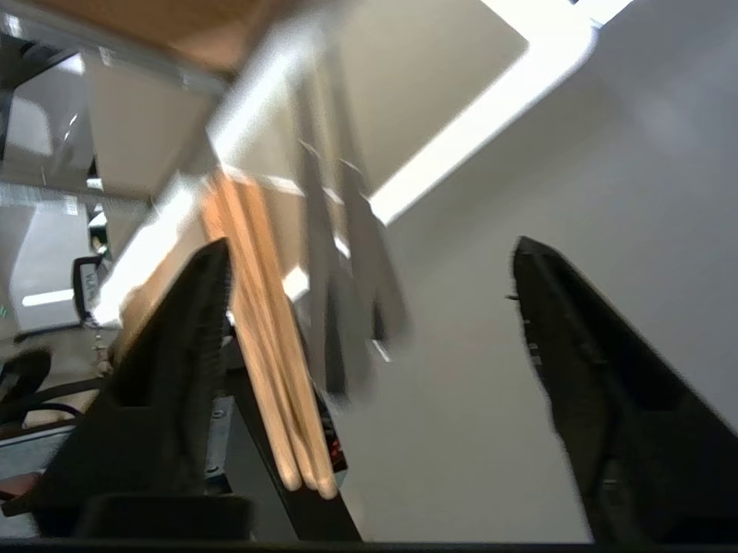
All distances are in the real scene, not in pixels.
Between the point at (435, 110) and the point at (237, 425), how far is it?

327 millimeters

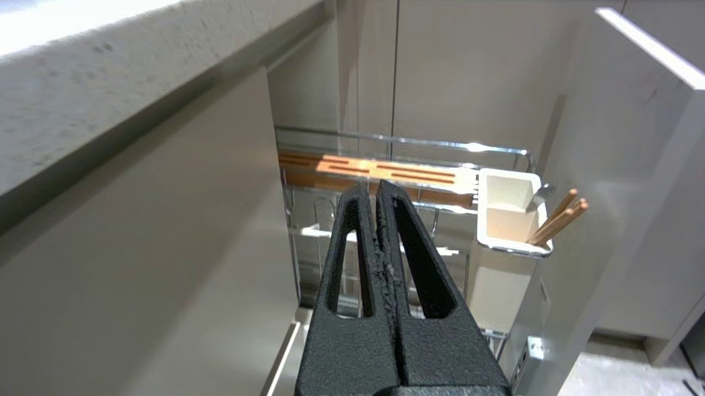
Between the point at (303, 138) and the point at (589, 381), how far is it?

807 millimeters

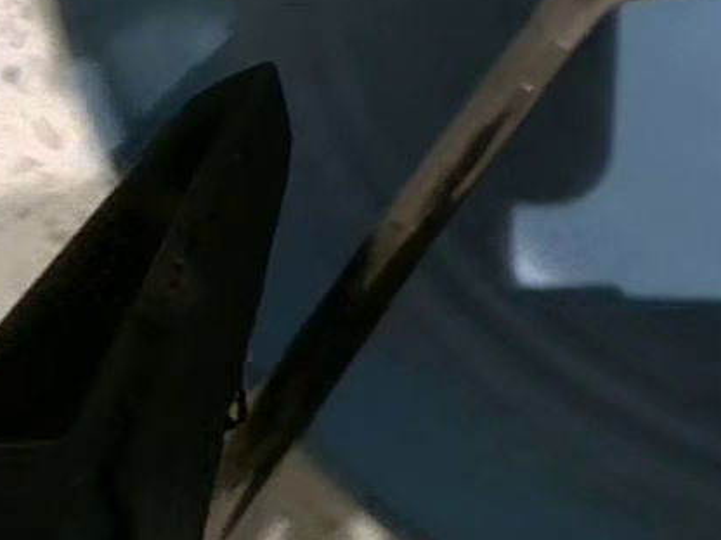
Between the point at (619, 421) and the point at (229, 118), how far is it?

59 millimeters

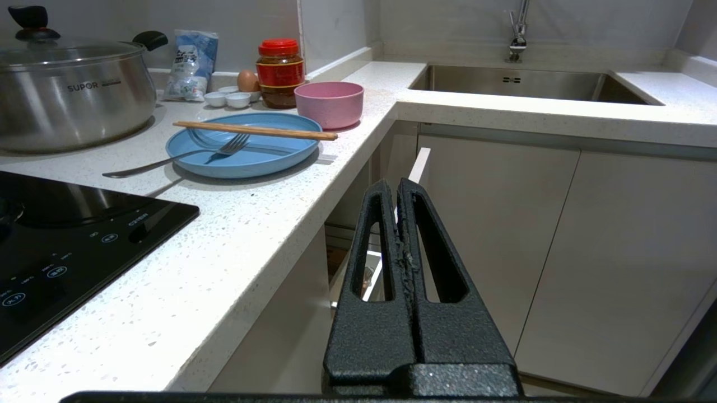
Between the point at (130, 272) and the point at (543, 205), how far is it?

751 millimeters

